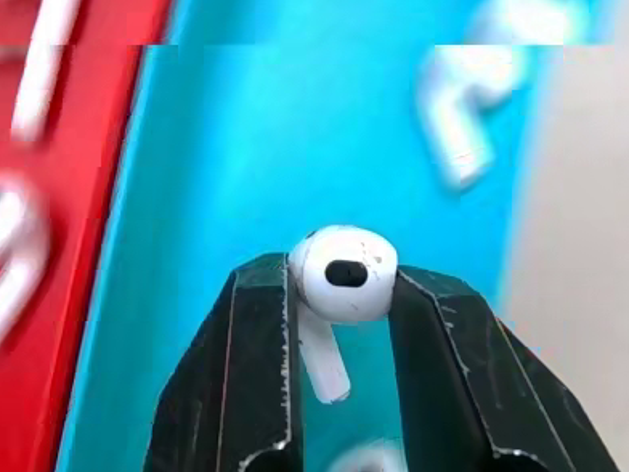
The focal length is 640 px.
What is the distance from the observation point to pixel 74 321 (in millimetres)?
123

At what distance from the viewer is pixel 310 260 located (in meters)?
0.10

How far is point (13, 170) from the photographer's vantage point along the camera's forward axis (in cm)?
12.7

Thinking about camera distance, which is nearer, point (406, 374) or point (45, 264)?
point (406, 374)

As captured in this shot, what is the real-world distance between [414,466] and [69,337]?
74mm

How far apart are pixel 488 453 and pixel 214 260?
77 millimetres

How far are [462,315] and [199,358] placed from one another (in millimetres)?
32

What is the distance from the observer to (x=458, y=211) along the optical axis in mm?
132

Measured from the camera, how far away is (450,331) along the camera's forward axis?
2.91 inches

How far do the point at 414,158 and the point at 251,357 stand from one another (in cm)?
7.4

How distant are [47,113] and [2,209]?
0.02 meters

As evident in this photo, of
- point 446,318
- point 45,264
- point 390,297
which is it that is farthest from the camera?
point 45,264

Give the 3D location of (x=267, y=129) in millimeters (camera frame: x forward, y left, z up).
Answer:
(128, 10, 22)

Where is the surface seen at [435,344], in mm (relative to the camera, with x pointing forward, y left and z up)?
(75, -14, -13)

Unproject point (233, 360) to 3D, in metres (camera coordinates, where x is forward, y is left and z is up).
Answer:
(0.069, 0.009, -0.014)

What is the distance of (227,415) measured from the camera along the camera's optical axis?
62 mm

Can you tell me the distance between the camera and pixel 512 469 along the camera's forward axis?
0.06m

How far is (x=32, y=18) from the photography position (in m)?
0.13

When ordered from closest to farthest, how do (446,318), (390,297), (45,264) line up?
(446,318), (390,297), (45,264)

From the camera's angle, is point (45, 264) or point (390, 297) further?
point (45, 264)

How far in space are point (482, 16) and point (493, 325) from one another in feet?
0.26

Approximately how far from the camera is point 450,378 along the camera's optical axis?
69 millimetres
